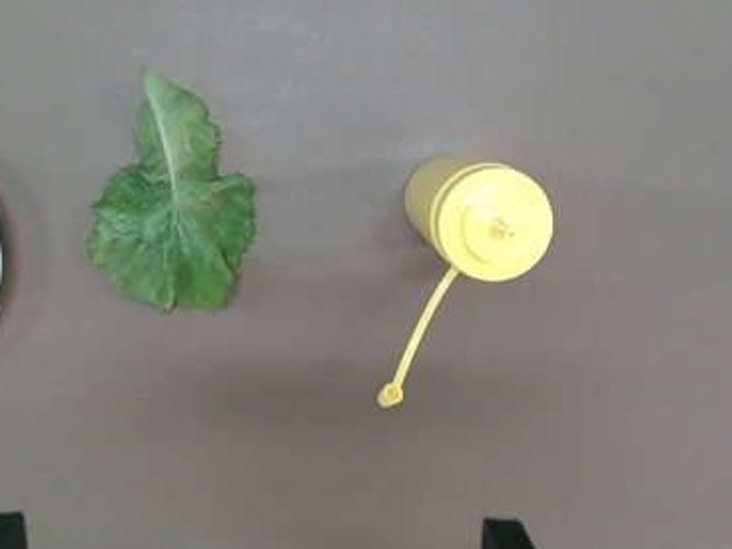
distance between the surface at (549, 50) and the surface at (210, 124):
9.9 inches
Euclidean the surface at (210, 292)–the surface at (521, 210):
10.1 inches
distance between the surface at (595, 248) and the surface at (118, 26):
15.2 inches
the surface at (210, 124) z-depth:
21.7 inches
greater camera distance (the surface at (595, 248), the surface at (521, 210)):
The surface at (595, 248)
the surface at (68, 490) distance from lens:
23.6 inches
the surface at (118, 26) distance to camera:
21.3 inches
